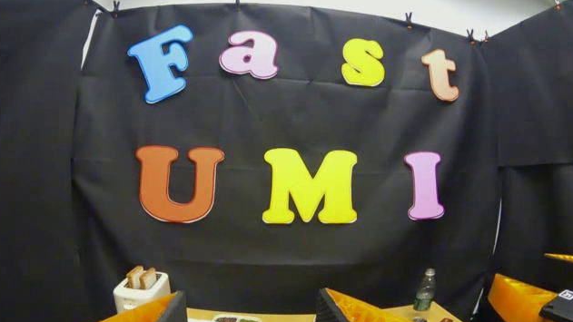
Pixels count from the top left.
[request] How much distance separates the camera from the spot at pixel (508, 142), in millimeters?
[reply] 940 millimeters
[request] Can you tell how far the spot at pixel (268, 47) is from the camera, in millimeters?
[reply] 1025 millimeters
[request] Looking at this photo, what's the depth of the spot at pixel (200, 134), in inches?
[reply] 38.7 inches
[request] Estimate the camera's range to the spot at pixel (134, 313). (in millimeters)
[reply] 102 millimeters
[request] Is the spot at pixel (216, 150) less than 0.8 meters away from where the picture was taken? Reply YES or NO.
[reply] NO
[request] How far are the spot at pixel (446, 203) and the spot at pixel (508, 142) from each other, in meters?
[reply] 0.412 meters
